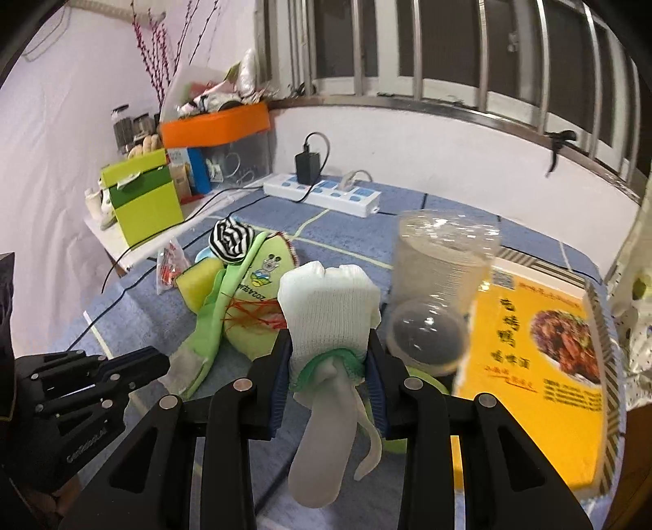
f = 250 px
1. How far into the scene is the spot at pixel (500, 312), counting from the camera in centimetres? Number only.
25.0
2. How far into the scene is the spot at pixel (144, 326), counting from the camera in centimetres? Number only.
25.1
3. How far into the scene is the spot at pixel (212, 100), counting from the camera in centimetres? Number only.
42.8
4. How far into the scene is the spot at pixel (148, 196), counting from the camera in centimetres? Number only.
39.7
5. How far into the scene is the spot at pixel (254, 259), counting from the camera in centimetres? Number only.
27.0
